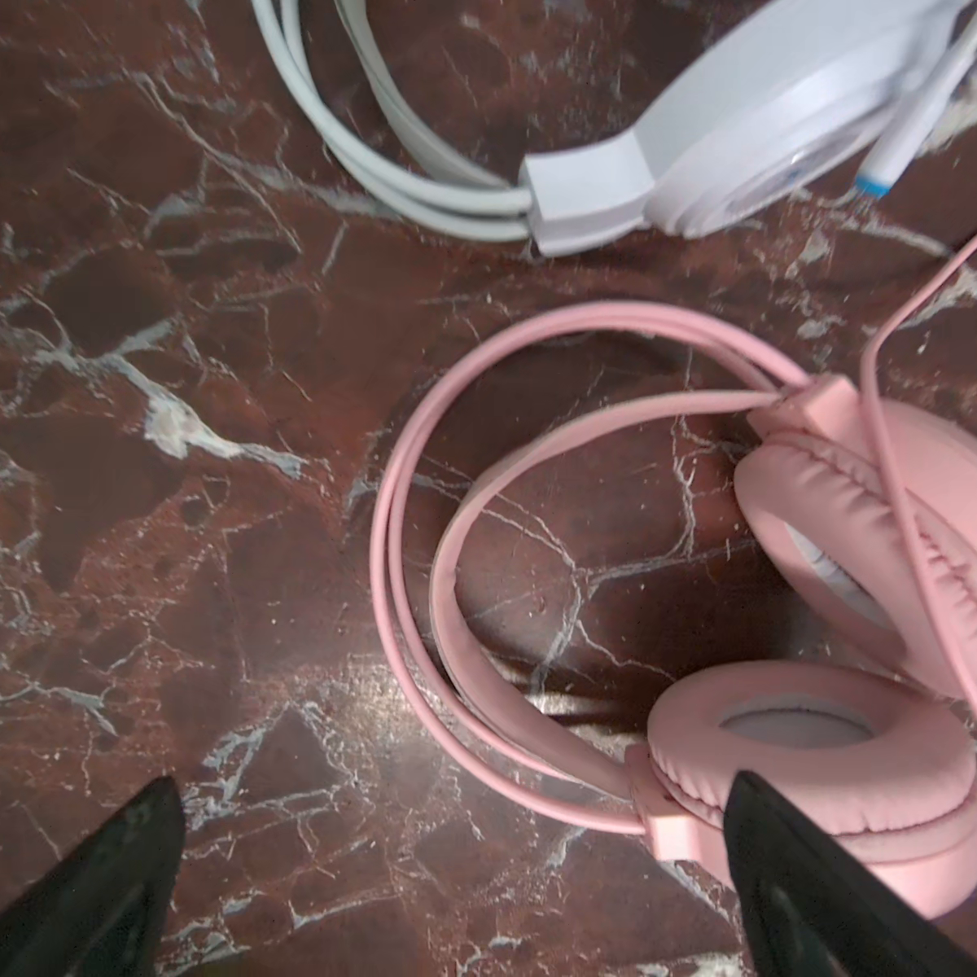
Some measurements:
Tell me if the earcup at [886, 788] is on the right or left side of the gripper as shown in the photo.
Answer:
right
Moving left or right — which one takes the gripper away from the white headset at [825, 76]?
Answer:
left
Assuming the earcup at [886, 788] stays put, should the white headset at [825, 76] be carried down or up in the picture to reach it?
Answer:
down
Would the fingertips undershoot the white headset at [825, 76] if the gripper advanced 7 cm? (yes/no)
Answer:
Yes.
